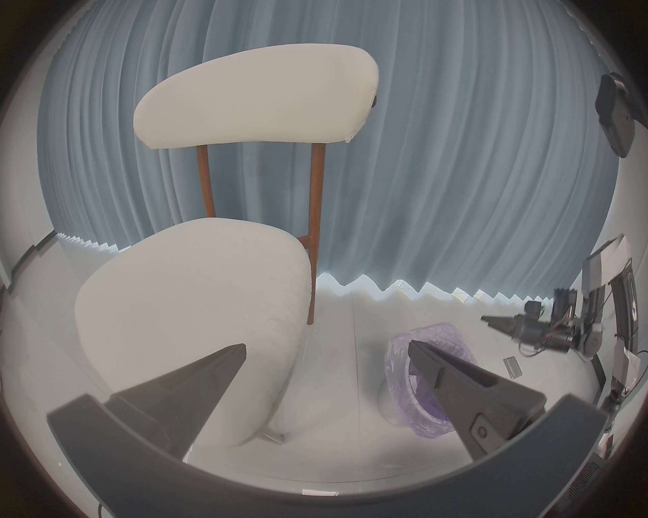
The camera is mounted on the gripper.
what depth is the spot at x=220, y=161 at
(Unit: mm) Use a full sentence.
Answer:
The distance between the lens and the spot at x=220, y=161 is 479 mm.
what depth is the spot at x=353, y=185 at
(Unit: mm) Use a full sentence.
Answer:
The distance between the lens and the spot at x=353, y=185 is 583 mm.
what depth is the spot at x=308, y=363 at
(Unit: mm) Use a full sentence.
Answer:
The distance between the lens and the spot at x=308, y=363 is 541 mm.
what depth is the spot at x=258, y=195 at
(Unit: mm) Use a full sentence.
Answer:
The distance between the lens and the spot at x=258, y=195 is 564 mm.
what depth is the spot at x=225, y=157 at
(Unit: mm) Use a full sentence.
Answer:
The distance between the lens and the spot at x=225, y=157 is 476 mm.
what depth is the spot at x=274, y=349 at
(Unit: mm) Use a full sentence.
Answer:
The distance between the lens and the spot at x=274, y=349 is 156 mm.
